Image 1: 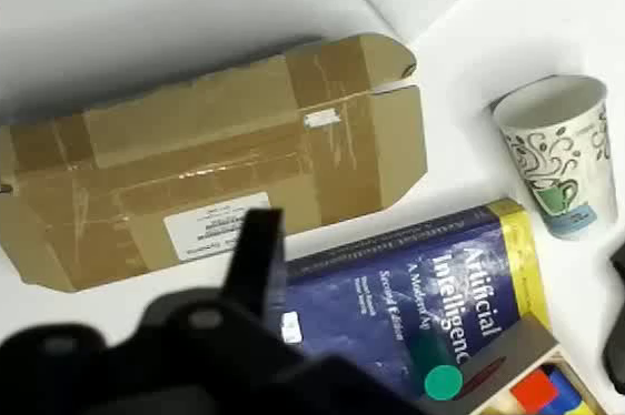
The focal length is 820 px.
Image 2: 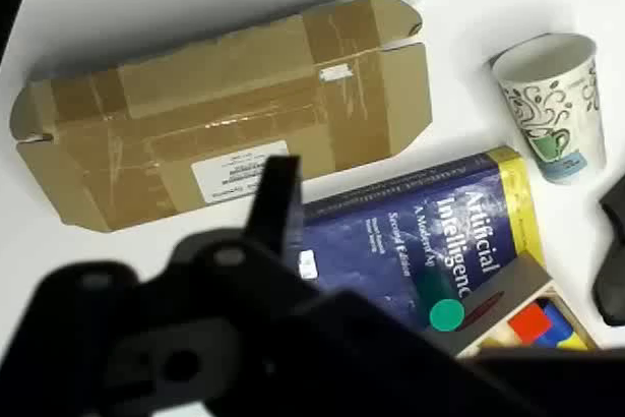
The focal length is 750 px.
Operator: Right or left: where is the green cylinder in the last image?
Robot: right
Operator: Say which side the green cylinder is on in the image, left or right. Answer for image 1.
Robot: right
